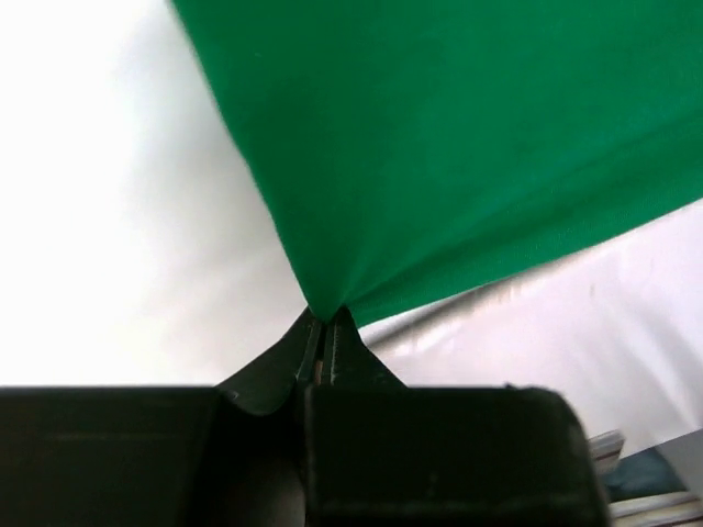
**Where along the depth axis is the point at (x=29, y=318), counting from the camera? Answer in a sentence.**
I'd estimate 23.3 centimetres.

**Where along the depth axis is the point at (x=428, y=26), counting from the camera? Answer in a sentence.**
I'd estimate 13.6 centimetres.

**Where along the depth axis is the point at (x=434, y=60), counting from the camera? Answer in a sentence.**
I'd estimate 14.0 centimetres.

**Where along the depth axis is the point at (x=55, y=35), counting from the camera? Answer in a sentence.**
I'd estimate 14.8 centimetres.

